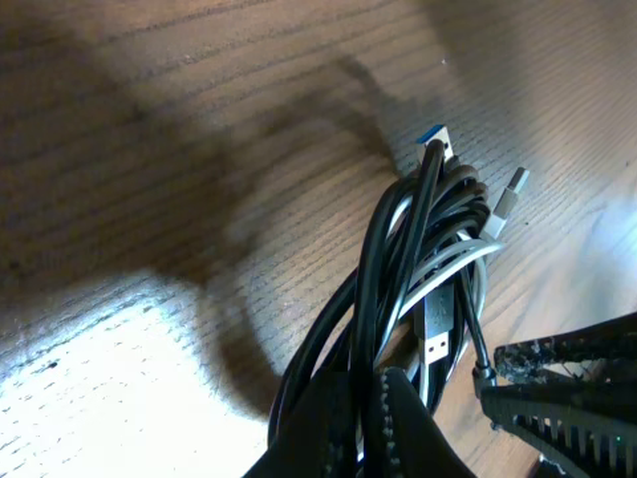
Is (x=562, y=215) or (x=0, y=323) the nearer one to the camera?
(x=0, y=323)

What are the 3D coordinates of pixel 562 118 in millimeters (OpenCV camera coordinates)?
(132, -65, 222)

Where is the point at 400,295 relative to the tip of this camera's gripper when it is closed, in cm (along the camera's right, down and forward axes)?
(1.1, -2.0, 0.7)

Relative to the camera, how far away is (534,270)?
247 millimetres

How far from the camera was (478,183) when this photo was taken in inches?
5.14

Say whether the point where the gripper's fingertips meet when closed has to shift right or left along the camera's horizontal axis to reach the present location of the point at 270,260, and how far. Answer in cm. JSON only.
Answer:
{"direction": "left", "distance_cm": 2.2}

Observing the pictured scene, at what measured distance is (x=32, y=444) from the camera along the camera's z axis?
100mm

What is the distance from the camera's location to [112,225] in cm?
9.8

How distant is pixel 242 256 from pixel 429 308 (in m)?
0.070

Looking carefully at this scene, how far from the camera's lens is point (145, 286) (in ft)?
0.349

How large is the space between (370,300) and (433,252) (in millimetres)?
37

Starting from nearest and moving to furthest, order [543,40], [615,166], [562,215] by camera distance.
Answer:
[543,40] < [562,215] < [615,166]

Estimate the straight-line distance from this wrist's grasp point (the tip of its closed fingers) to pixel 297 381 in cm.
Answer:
1.8

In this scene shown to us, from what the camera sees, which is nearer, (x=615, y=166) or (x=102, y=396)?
(x=102, y=396)

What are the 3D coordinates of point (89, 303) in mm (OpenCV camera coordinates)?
(-50, 14, 100)

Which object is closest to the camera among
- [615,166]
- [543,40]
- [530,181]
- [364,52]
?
[364,52]

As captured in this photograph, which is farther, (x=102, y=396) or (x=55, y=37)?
(x=102, y=396)

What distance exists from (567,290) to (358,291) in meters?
0.259

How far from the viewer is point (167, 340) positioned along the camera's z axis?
0.372ft

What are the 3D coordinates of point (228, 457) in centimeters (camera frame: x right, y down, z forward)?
(-2.7, 6.7, 13.6)

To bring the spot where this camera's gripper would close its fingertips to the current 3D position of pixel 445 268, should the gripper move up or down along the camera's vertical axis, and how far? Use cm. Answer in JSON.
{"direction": "up", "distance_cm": 2.5}

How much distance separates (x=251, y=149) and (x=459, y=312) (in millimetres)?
99

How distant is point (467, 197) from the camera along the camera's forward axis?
0.127 meters

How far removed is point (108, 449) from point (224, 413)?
31mm

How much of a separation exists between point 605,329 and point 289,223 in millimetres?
124

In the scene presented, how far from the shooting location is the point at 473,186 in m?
0.129

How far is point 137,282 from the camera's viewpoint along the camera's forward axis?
105 millimetres
